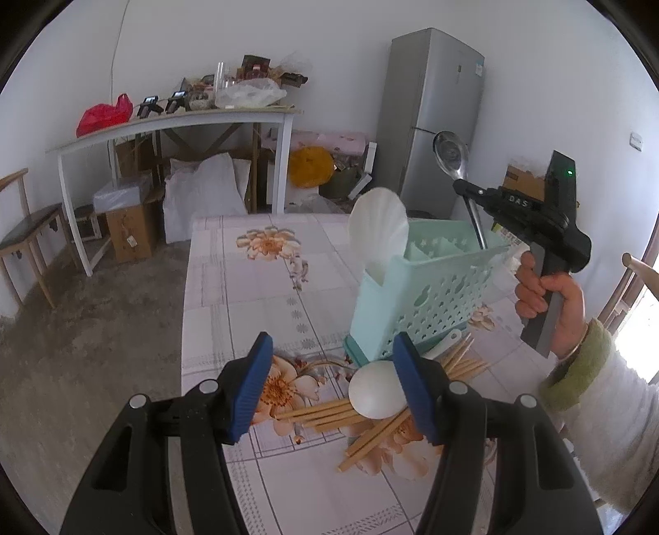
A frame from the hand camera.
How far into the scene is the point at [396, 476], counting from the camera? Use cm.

Approximately 15.6 cm.

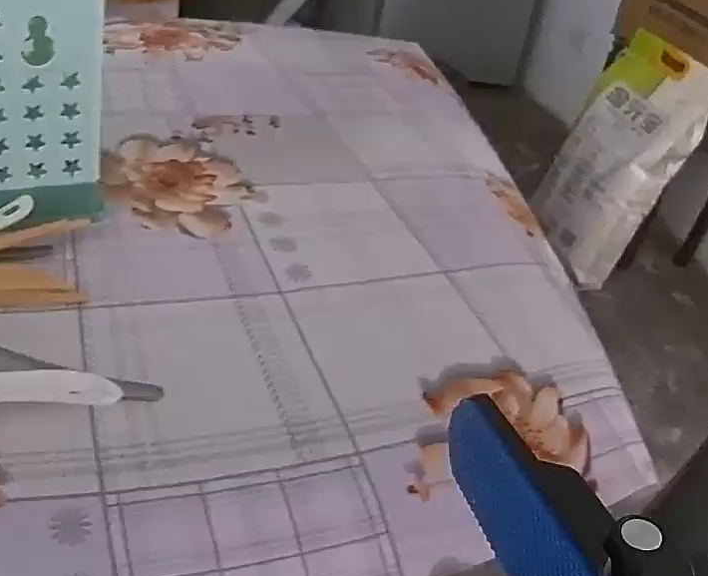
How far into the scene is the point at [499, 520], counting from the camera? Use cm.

Approximately 9.7 cm.

